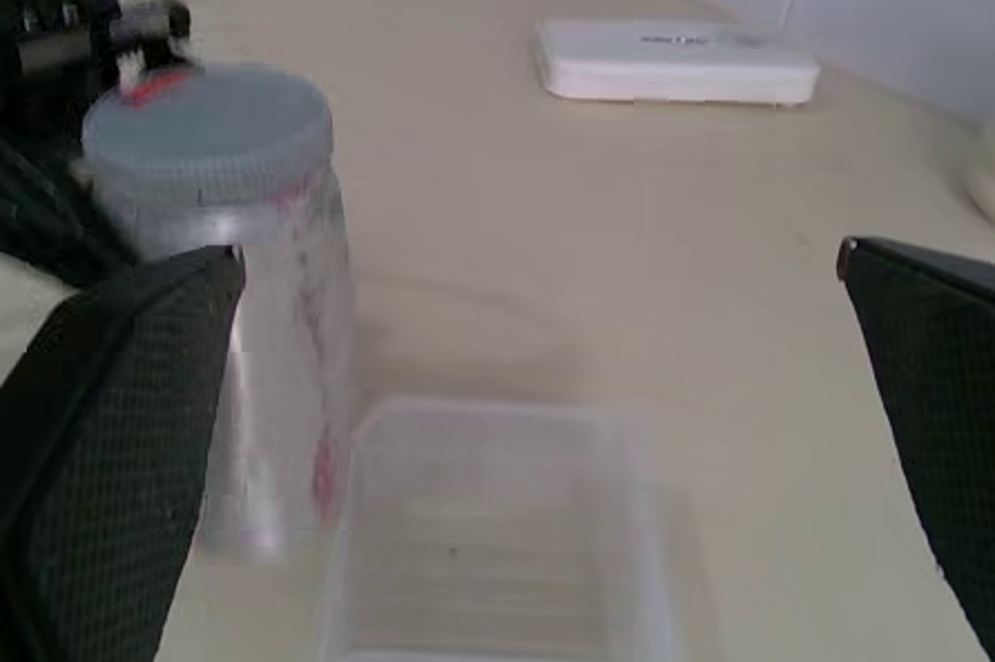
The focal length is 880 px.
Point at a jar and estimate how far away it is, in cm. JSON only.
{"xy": [201, 154], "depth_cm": 19.1}
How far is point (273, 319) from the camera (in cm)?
20.3
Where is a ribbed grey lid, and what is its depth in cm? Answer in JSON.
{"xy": [141, 132], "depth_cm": 19.7}
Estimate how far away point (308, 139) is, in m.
0.203
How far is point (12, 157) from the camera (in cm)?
19.4
